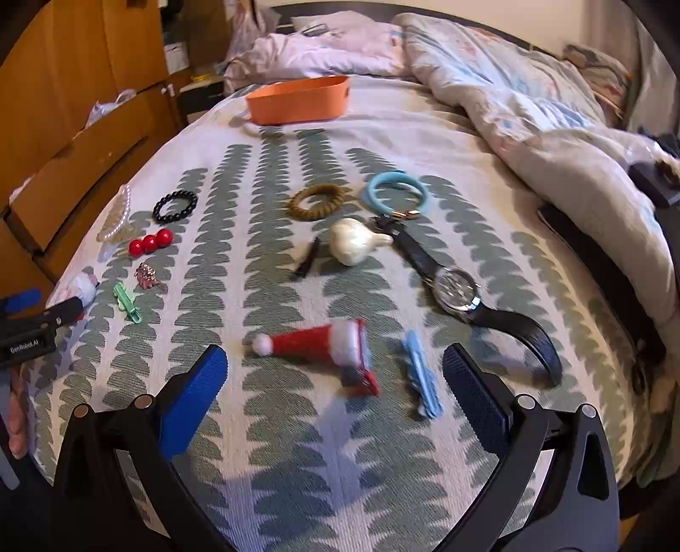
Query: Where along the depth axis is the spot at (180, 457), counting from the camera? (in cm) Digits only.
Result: 11.7
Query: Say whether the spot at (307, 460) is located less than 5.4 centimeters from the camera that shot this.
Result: no
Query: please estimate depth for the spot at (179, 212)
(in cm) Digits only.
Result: 28.2
